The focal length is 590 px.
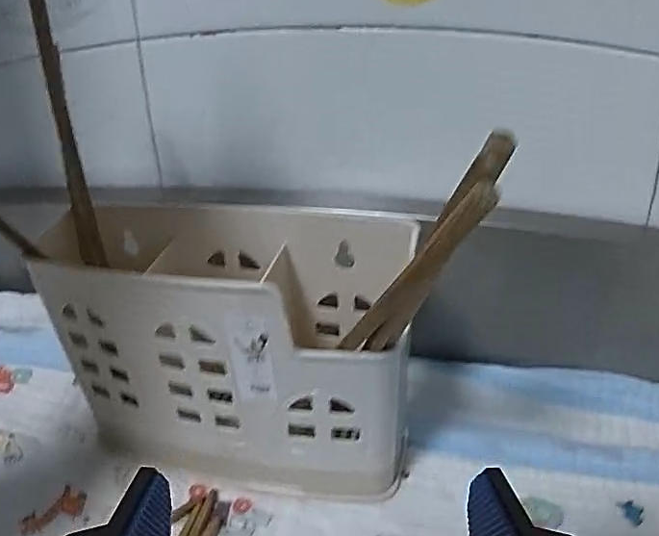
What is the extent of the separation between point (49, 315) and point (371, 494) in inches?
7.97

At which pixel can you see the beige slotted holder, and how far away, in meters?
(221, 369), 0.272 meters

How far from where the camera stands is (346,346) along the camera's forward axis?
256 millimetres

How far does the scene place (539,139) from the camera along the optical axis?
333mm

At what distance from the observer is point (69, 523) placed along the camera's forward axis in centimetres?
29.5

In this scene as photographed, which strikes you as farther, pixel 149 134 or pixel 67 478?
pixel 149 134

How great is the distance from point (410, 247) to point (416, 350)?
0.149m

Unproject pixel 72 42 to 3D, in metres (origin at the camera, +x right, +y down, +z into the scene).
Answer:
(-0.179, -0.163, 0.371)

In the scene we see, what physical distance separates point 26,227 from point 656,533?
1.600 ft

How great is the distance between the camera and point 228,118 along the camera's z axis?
0.377 m

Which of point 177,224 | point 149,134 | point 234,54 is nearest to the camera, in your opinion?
point 177,224

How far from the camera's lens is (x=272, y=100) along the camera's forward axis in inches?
14.31

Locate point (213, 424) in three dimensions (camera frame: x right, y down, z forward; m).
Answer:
(-0.061, 0.081, 0.298)

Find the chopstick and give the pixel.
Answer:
[53,80]

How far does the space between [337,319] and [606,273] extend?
16.9 centimetres

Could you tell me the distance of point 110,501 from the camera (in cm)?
31.0

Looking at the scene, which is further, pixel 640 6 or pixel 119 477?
pixel 119 477

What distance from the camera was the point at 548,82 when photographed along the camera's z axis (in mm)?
313

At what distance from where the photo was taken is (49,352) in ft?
1.407
